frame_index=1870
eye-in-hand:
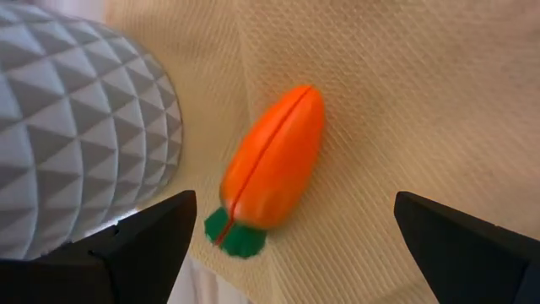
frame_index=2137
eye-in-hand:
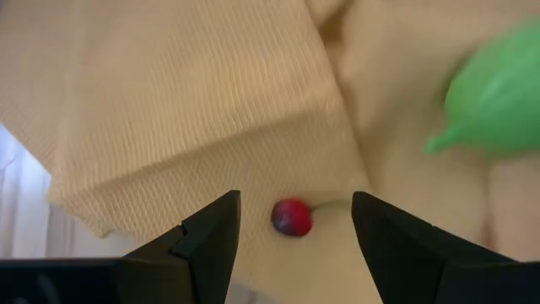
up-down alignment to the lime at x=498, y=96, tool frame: 3.9 centimetres up.
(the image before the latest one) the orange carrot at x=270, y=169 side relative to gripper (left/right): Left.
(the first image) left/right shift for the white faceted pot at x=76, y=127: 9.1 centimetres to the left.
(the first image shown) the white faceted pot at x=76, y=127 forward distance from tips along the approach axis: 1.2 centimetres.
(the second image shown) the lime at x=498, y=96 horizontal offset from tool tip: 8.7 centimetres to the right.
